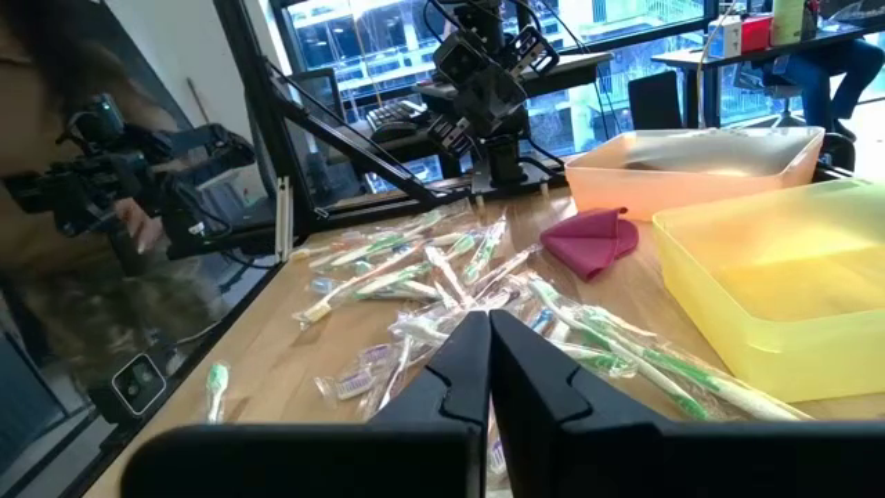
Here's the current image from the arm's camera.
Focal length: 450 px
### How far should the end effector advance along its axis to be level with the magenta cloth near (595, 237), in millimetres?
389 millimetres

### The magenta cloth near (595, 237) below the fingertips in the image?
no

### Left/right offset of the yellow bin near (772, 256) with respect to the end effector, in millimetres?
right: 284 millimetres

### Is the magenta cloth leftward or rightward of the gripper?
right

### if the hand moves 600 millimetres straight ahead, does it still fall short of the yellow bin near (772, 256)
no

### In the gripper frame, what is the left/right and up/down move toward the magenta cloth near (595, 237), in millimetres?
right: 153 millimetres, down: 112 millimetres

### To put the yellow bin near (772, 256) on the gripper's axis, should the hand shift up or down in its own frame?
down

